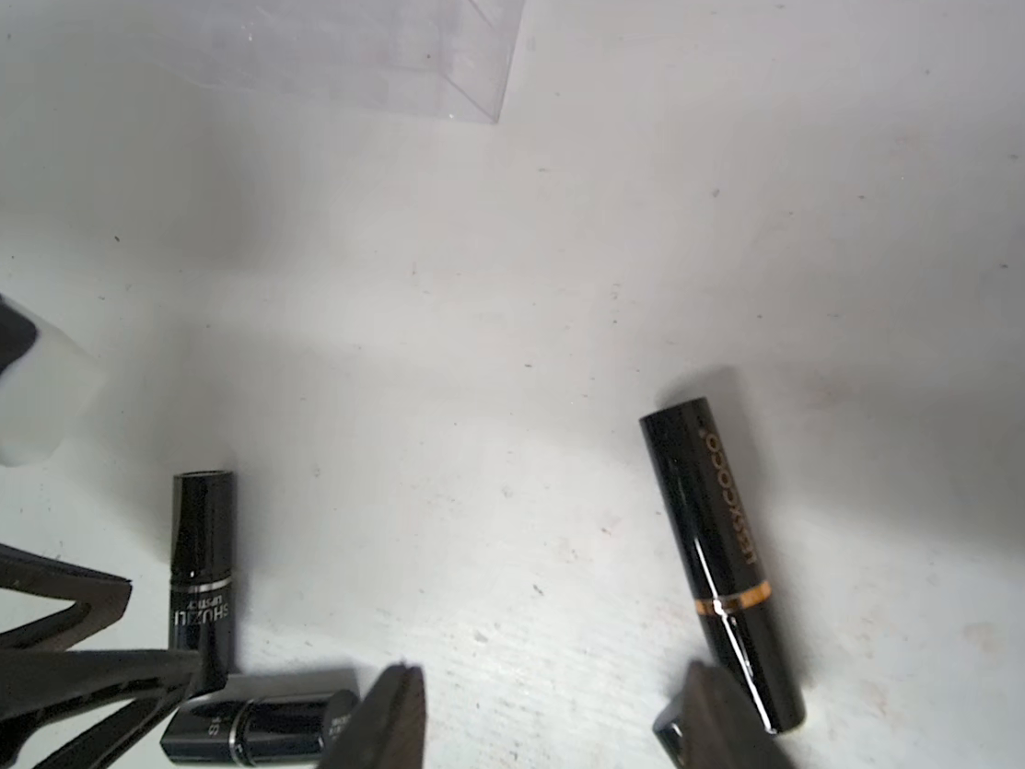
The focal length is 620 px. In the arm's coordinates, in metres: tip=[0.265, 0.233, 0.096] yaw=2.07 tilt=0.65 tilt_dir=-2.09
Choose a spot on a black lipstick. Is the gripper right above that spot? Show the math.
Black lipstick: pixel (716, 543)
Going straight down, the gripper lands at: (663, 556)
Error right in the image ≈ 0.017 m
Error up in the image ≈ 0.009 m
Image right, in the arm's axes = (cos(yaw), sin(yaw)) = (cos(2.07), sin(2.07)) = (-0.479, 0.878)
Image up, in the arm's axes = (-sin(yaw), cos(yaw)) = (-0.878, -0.479)
Move = error right × image right + error up × image up = 0.017 × (-0.479, 0.878) + 0.009 × (-0.878, -0.479) = (-0.016, 0.011) m
New position = tip + move = (0.265, 0.233) + (-0.016, 0.011) = (0.249, 0.244) m
Distance to move = √((-0.016)² + 0.011²) = 0.019 m
Lined up (within 0.02 m)? 0.019 < 0.02, so yes
